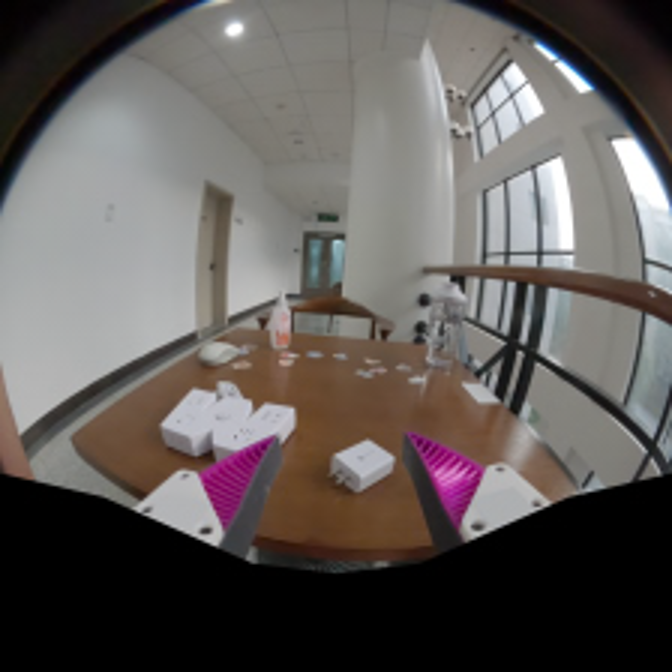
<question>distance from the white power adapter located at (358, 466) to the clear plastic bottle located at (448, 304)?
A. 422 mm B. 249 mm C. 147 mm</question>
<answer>A</answer>
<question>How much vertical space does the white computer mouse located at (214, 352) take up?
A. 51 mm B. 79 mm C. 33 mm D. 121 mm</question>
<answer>C</answer>
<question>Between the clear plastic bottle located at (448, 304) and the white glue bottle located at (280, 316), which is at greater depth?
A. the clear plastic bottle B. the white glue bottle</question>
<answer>B</answer>
